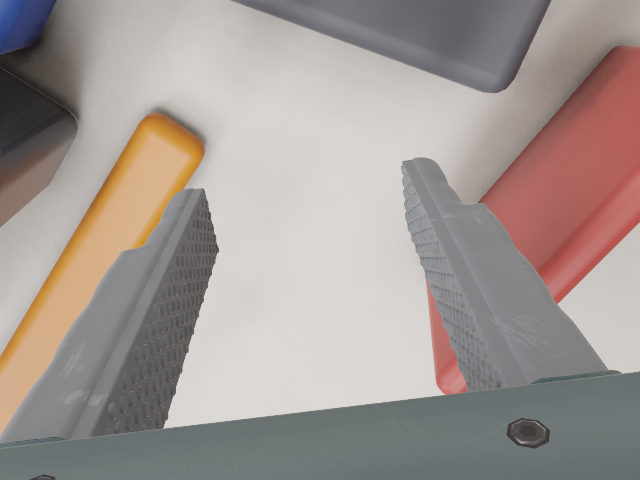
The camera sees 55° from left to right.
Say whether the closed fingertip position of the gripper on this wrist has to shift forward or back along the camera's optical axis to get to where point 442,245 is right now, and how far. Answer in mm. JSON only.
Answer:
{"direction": "back", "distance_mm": 66}

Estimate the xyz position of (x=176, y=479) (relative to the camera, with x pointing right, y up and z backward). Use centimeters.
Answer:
(-1.7, -2.8, -7.1)

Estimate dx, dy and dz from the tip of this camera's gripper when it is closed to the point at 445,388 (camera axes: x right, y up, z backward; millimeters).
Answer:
(51, -66, -18)

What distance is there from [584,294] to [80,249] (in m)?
0.28

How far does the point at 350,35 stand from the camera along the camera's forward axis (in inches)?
9.74

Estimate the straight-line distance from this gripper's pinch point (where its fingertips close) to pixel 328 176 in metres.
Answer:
0.11

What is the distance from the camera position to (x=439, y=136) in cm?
30.9

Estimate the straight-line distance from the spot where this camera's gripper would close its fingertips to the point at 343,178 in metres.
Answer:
0.11

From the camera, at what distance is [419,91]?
30.0cm

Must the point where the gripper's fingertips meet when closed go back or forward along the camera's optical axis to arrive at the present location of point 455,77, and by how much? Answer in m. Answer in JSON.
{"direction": "forward", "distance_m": 0.049}

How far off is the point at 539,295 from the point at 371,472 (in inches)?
2.43

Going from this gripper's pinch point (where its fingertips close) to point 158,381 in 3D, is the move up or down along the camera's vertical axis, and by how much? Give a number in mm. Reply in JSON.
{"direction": "down", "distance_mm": 42}

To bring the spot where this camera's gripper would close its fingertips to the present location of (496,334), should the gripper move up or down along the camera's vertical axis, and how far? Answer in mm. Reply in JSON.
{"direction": "down", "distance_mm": 28}

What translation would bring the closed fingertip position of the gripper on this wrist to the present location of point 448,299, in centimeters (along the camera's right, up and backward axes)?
(3.3, -2.5, 7.1)

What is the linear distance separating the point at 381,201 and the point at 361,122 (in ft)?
0.14

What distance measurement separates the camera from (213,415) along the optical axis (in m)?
0.38

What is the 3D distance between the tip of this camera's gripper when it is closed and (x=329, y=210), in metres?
0.12

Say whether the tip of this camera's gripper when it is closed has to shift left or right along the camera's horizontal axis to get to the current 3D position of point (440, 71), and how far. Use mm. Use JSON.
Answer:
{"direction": "right", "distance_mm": 55}

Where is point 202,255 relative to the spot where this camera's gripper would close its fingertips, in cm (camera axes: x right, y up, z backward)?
(-3.2, -1.6, 1.9)

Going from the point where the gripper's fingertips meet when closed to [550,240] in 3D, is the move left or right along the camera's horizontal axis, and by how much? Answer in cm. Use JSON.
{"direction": "right", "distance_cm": 8.6}
